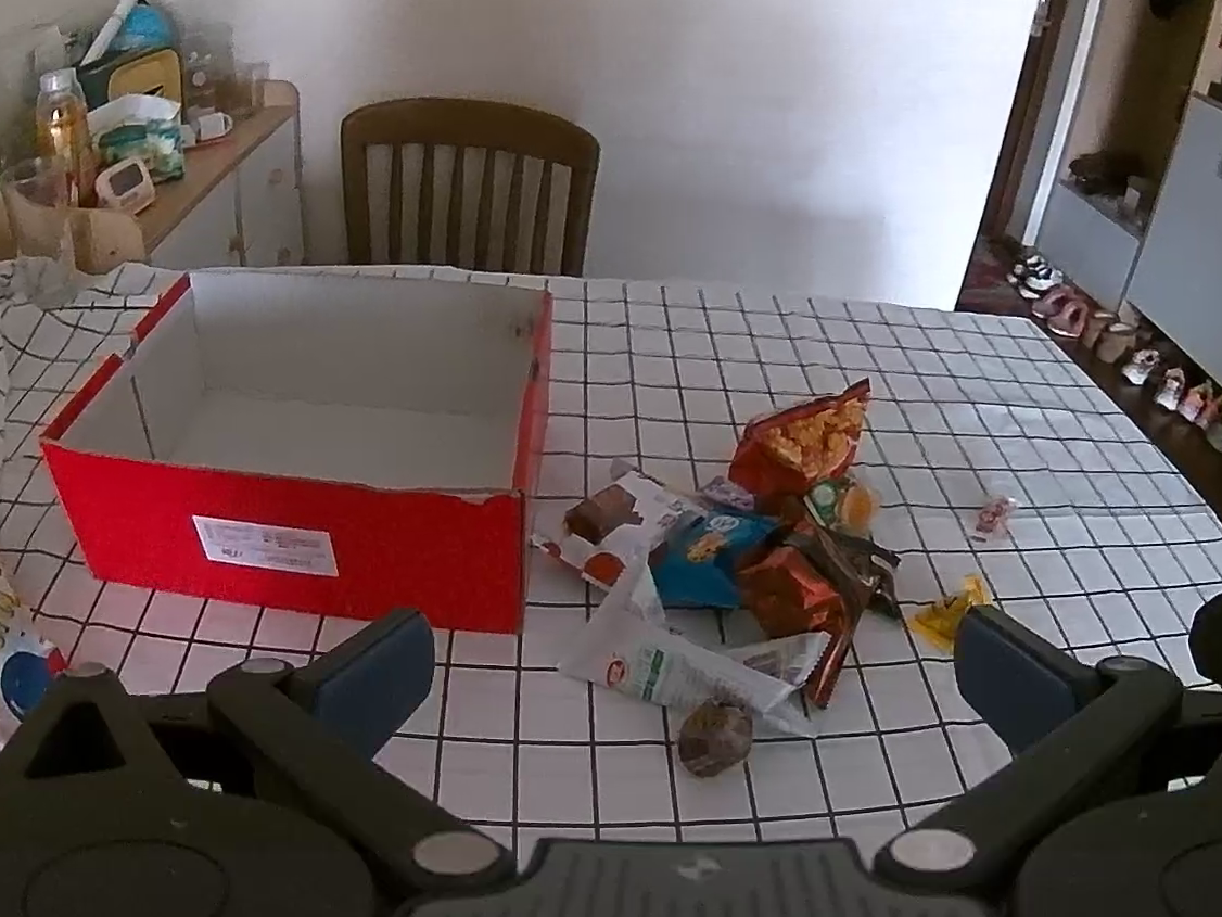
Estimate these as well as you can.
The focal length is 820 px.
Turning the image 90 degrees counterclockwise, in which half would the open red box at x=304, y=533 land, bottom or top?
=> bottom
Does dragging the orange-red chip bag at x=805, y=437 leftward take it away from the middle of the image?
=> no
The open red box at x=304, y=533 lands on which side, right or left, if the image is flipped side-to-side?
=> right
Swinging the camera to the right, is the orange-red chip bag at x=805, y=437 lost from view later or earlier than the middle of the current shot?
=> later
